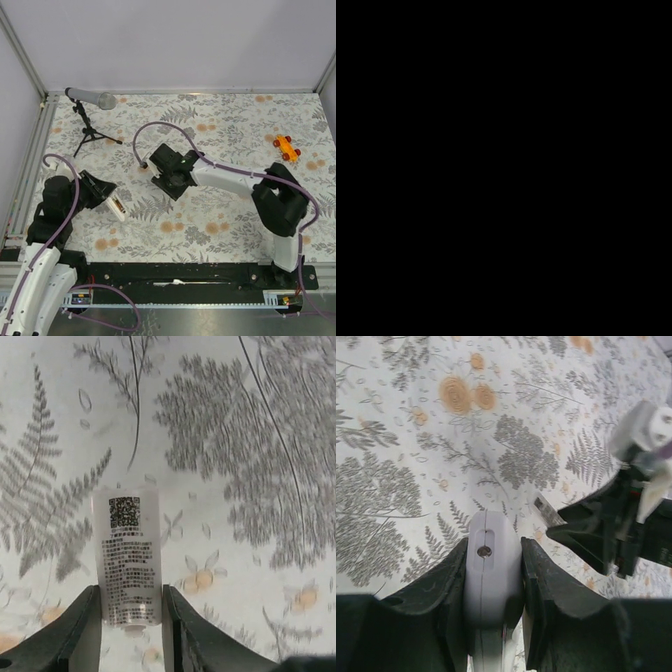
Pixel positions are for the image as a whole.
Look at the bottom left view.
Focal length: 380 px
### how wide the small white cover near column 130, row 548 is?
2.3 centimetres

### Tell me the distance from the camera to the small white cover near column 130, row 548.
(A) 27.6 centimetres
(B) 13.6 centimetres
B

